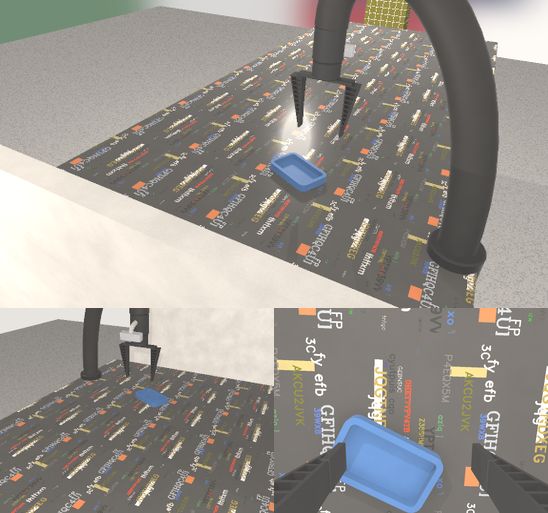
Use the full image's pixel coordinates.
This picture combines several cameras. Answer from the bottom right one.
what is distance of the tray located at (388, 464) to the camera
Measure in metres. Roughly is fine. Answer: 0.25
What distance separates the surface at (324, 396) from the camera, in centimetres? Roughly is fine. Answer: 23
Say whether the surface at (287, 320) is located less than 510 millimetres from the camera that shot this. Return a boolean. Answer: True
